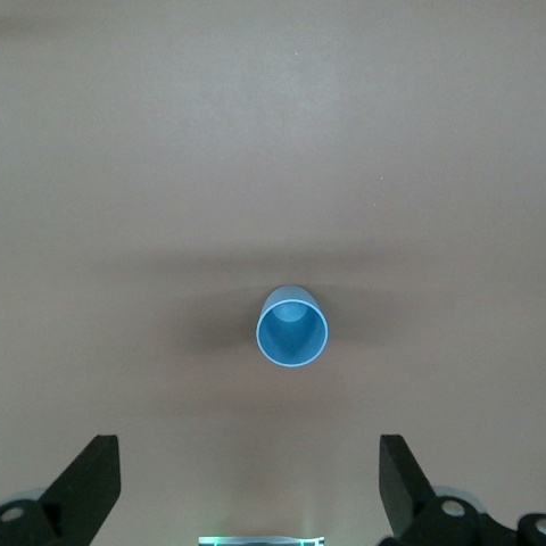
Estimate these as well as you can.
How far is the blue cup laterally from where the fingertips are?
About 0.026 meters right.
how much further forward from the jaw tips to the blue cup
About 0.401 meters, forward only.
